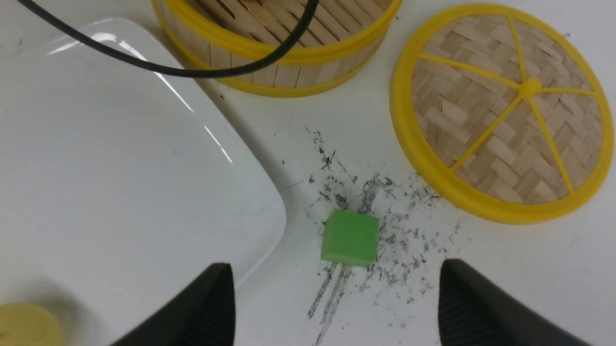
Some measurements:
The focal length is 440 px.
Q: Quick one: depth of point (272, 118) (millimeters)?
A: About 384 millimeters
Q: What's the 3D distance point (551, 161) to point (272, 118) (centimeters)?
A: About 25.0 centimeters
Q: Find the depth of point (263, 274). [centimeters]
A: About 34.0 centimeters
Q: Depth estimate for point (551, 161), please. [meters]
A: About 0.389 meters
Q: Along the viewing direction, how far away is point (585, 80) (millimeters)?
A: About 429 millimeters
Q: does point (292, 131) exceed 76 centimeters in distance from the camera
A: Nope
